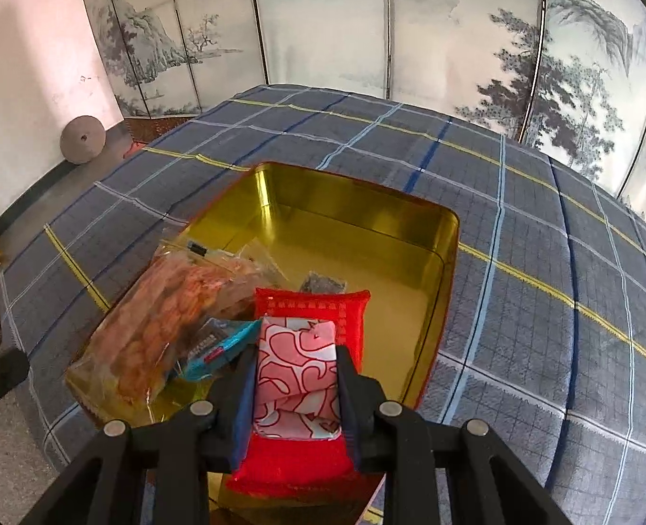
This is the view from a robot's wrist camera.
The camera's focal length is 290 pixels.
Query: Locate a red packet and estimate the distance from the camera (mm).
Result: column 315, row 308, 141 mm
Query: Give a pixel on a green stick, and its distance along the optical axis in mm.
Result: No green stick in view, so I can't say.
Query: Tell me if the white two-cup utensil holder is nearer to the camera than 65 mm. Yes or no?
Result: I don't see a white two-cup utensil holder.
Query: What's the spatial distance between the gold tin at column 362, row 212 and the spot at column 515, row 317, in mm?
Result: Around 154 mm.
